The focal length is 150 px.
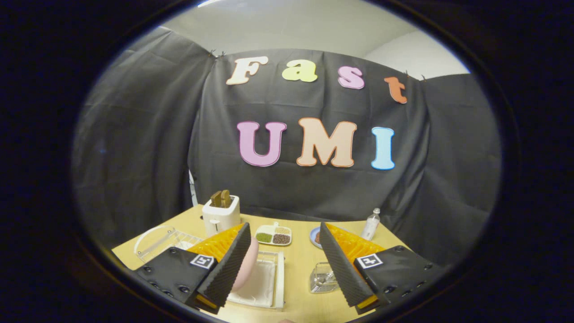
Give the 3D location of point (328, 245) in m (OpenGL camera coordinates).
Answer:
(0.034, -0.077, -0.108)

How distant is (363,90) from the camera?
31.92 inches

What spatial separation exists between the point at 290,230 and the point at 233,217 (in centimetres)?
28.1

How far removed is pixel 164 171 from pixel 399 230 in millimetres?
1809

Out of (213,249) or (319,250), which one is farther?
(319,250)

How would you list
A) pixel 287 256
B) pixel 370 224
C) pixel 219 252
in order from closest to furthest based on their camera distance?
pixel 219 252 → pixel 287 256 → pixel 370 224

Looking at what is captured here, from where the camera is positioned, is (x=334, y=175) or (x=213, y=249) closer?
(x=213, y=249)

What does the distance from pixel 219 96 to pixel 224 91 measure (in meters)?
0.059

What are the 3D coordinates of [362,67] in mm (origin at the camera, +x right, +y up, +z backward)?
(578, 910, -779)

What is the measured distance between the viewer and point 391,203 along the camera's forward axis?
83.6cm

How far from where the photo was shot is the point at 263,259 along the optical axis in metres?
0.421

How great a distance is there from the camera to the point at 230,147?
3.001 feet

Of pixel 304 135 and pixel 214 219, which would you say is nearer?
pixel 214 219

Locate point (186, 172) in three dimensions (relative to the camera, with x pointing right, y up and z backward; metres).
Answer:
(-0.773, -0.043, -0.909)

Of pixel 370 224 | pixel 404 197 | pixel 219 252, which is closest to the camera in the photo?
pixel 219 252

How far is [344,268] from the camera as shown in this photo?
2.65 inches

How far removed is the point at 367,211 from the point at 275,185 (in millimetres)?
662

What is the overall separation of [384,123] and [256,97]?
902 mm

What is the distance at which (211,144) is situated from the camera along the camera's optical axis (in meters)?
0.896

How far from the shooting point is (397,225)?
821mm

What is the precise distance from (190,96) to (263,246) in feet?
3.843

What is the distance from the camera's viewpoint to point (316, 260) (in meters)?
0.438

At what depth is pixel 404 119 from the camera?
30.71 inches
